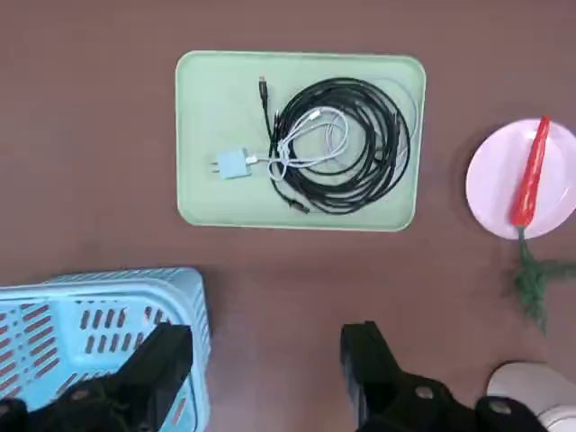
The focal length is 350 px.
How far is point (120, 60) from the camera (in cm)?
53.0
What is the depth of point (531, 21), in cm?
51.3
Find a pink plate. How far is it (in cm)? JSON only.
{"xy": [490, 193], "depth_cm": 55.0}
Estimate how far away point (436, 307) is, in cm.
58.8
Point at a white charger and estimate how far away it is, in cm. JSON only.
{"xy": [232, 164], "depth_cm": 55.0}
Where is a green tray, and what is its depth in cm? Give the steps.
Location: (208, 100)
Opposite edges: (175, 137), (420, 144)
Apparent size = √((420 - 175)² + (144 - 137)²) = 245 px
Physical size ≈ 38.3 cm
Depth = focal length · physical size / apparent size = 350 · 38.3 / 245 = 54.7 cm
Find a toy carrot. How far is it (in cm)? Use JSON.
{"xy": [531, 172], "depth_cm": 52.8}
